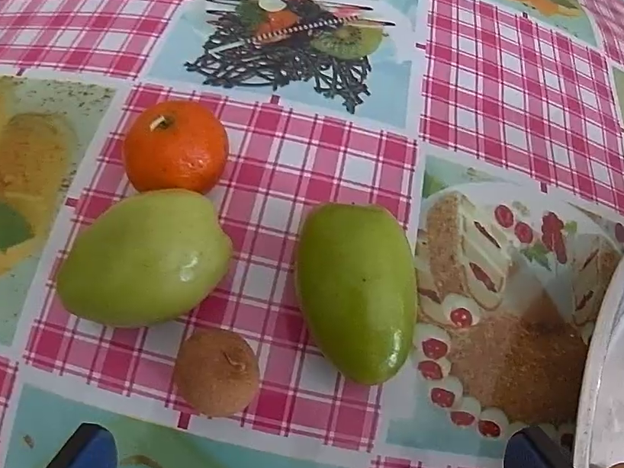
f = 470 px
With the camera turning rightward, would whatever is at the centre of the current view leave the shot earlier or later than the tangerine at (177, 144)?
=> Later.
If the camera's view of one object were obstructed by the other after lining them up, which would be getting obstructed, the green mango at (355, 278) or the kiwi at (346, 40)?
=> The kiwi.
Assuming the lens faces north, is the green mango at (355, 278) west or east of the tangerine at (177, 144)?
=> East.
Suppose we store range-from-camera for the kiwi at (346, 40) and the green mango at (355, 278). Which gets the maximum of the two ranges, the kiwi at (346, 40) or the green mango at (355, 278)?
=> The kiwi.
